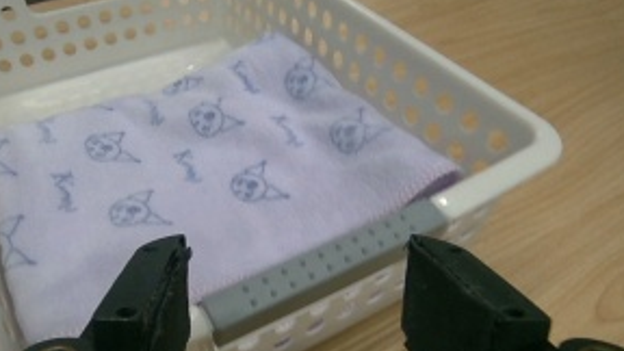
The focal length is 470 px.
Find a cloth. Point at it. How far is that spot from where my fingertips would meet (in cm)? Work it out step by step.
Where the fingertips would meet: at (287, 276), depth ~ 11.4 cm
Cloth: at (252, 161), depth ~ 23.9 cm
Forward = object depth - fingertip depth = 23.9 - 11.4 = 12.5 cm
Right of the fingertips ~ -0.7 cm
Down from the fingertips ~ -5.0 cm
Straight-line distance = sqrt(forward**2 + right**2 + down**2) = sqrt(12.5**2 + (-0.7)**2 + (-5.0)**2) = 13.5 cm
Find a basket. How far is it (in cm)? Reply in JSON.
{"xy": [5, 63], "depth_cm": 31.6}
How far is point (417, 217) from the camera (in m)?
0.143
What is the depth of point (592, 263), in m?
0.233
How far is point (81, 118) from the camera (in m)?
0.258
